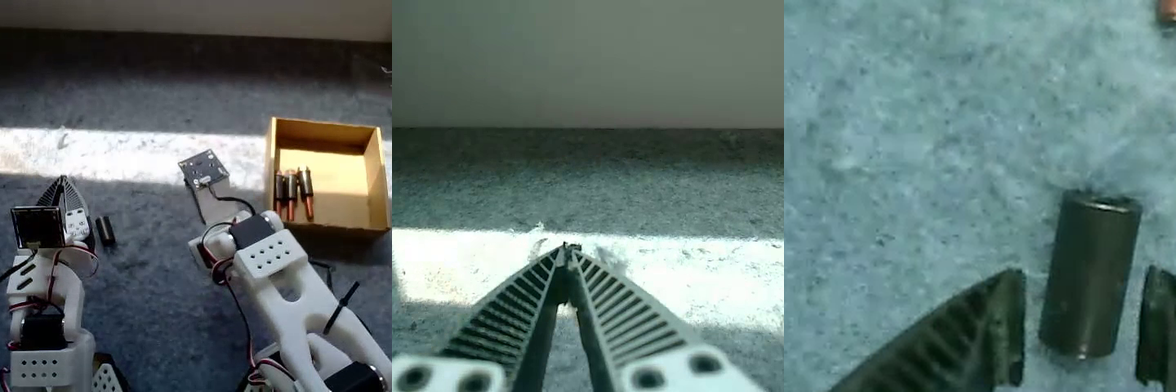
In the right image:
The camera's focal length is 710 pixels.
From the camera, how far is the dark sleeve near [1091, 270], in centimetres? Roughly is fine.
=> It's about 15 centimetres away.
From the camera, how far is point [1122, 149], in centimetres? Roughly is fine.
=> It's about 16 centimetres away.
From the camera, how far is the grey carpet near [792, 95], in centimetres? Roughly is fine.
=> It's about 17 centimetres away.
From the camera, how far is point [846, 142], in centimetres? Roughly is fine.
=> It's about 17 centimetres away.
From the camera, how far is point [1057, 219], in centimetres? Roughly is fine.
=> It's about 16 centimetres away.
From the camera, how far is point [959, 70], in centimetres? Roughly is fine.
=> It's about 16 centimetres away.
